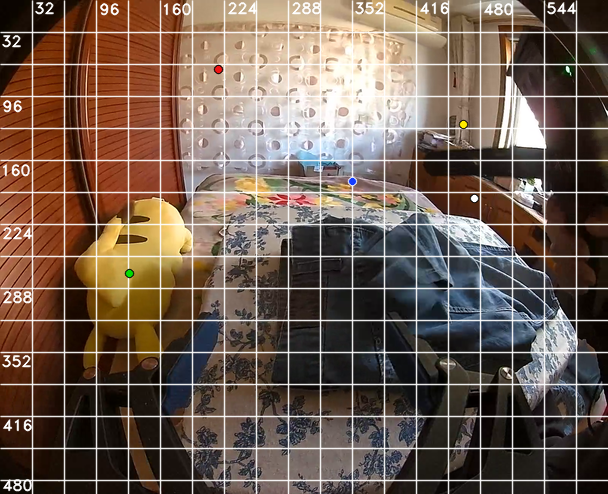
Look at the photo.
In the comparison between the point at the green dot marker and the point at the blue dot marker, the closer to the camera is the point at the green dot marker.
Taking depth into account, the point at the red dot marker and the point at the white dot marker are 219.0 centimetres apart.
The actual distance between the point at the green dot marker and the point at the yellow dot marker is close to 245.5 centimetres.
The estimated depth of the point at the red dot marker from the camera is 135.9 centimetres.
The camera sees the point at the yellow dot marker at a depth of 147.9 centimetres.
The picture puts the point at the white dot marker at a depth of 130.3 centimetres.
